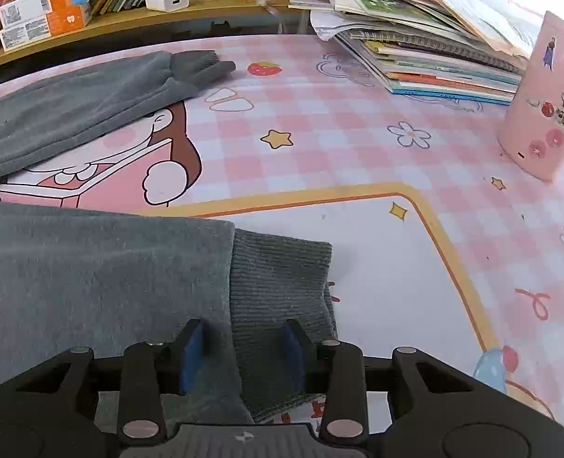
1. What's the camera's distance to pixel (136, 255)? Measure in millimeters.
172 millimeters
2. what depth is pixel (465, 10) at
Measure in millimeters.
321 millimeters
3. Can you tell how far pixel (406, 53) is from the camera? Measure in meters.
0.330 meters
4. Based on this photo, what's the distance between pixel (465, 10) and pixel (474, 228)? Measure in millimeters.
290 millimeters
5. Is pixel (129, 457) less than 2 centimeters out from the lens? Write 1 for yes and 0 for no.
0
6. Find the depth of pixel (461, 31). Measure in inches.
11.9 inches
